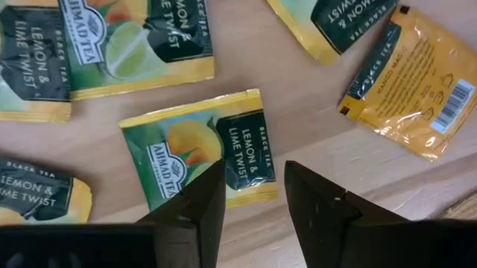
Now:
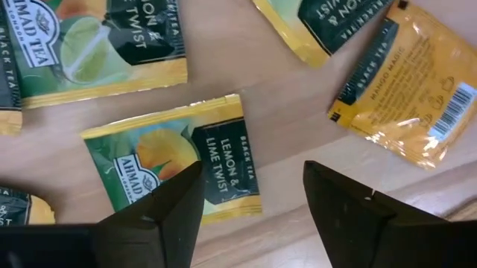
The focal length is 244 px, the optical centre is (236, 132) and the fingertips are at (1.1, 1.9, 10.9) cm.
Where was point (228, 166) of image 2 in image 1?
[248, 154]
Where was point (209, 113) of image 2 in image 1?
[232, 106]
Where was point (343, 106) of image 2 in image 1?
[352, 100]
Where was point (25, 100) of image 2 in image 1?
[74, 93]
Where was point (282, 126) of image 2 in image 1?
[297, 118]
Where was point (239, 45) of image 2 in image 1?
[259, 44]
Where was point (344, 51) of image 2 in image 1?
[352, 51]
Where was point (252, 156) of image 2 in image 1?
[269, 145]
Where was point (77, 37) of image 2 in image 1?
[121, 38]
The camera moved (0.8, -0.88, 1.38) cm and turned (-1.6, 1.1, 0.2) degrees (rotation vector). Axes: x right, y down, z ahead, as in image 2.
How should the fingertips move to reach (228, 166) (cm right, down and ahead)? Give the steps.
Match in image 1: (248, 154)
Lens distortion: small
Without the rotation = (248, 154) rotated by (1.6, -1.1, -0.2) degrees = (243, 147)
Disparity in y = 147 - 166 = -19 px
Pixels from centre = 147 - 132 = 15 px
Depth = (focal length * move down - pixels from centre * move ahead) / disparity = (244 * (-0.88) - 15 * 1.38) / (-19) = (-214.72 - 20.7) / (-19) = -235.42 / (-19) = 12.4 cm
Right of the camera = (x - centre x) * depth / focal length = (228 - 236) * 12.4 / 244 = -0.4 cm
Down from the camera = (y - centre y) * depth / focal length = (166 - 132) * 12.4 / 244 = 1.7 cm
From the fingertips = (right, down, depth) - fingertips = (-0.4, 1.7, 12.4) - (1.1, 1.9, 10.9) = (-1.5, -0.2, 1.5) cm
Is that point where the fingertips would close? maybe
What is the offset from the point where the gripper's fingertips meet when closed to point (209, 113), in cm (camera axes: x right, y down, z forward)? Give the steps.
Match in image 1: (232, 106)
Lens distortion: small
Without the rotation = (232, 106) rotated by (1.6, -1.1, -0.2) degrees = (227, 99)
Disparity in x = 227 - 209 = 18 px
Pixels from centre = 227 - 236 = -9 px
Depth = (focal length * move right - pixels from centre * move ahead) / disparity = (244 * 0.8 - (-9) * 1.38) / 18 = (195.2 - (-12.42)) / 18 = 207.62 / 18 = 11.5 cm
Right of the camera = (x - centre x) * depth / focal length = (209 - 236) * 11.5 / 244 = -1.3 cm
Down from the camera = (y - centre y) * depth / focal length = (113 - 132) * 11.5 / 244 = -0.9 cm
From the fingertips = (right, down, depth) - fingertips = (-1.3, -0.9, 11.5) - (1.1, 1.9, 10.9) = (-2.4, -2.8, 0.6) cm
Is that point where the fingertips would close? no
